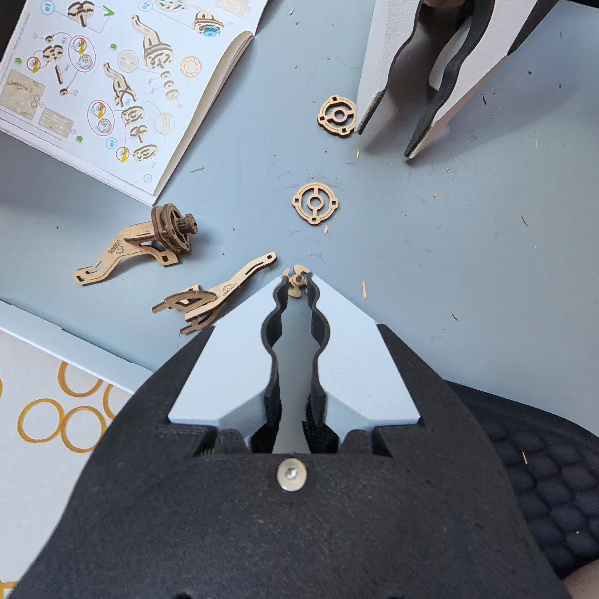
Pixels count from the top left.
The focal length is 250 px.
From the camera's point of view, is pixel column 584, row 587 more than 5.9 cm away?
Yes
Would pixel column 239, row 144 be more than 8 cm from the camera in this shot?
Yes
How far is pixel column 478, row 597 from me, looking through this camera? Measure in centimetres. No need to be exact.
4 cm
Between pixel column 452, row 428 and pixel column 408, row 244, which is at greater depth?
Pixel column 408, row 244
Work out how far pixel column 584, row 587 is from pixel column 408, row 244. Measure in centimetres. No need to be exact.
21 cm
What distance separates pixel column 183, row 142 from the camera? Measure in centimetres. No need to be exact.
18 cm
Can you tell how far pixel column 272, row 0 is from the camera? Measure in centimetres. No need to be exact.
20 cm
